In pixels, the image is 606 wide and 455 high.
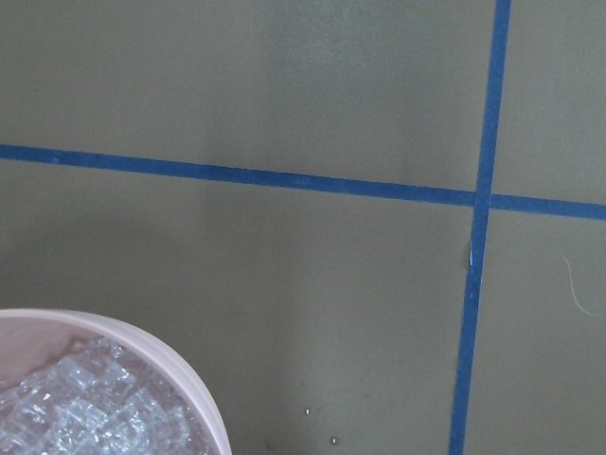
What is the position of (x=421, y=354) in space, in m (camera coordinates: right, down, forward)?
(0.079, 0.086, 0.293)

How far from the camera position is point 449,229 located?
0.293 metres

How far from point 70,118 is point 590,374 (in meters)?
0.391

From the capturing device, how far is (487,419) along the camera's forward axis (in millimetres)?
292

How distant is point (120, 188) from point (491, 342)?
0.270 m

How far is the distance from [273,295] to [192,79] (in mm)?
156

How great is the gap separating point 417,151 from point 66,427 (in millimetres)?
271

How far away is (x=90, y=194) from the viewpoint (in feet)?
0.975

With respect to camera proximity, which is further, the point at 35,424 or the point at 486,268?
the point at 486,268

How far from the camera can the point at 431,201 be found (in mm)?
293

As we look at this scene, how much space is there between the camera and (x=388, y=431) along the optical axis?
11.53 inches

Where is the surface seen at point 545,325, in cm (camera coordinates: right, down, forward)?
(16.1, 6.6, 29.2)

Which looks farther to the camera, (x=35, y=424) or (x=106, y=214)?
(x=106, y=214)

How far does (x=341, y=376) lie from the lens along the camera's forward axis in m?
0.294

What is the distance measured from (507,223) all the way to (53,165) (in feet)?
1.013

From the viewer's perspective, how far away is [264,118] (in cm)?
29.6

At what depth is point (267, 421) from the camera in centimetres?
29.4

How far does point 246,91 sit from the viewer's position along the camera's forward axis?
296mm

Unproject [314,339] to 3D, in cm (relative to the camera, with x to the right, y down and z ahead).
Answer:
(0.7, 7.6, 29.4)

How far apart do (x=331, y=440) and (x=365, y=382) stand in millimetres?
45

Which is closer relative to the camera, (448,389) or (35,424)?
(35,424)
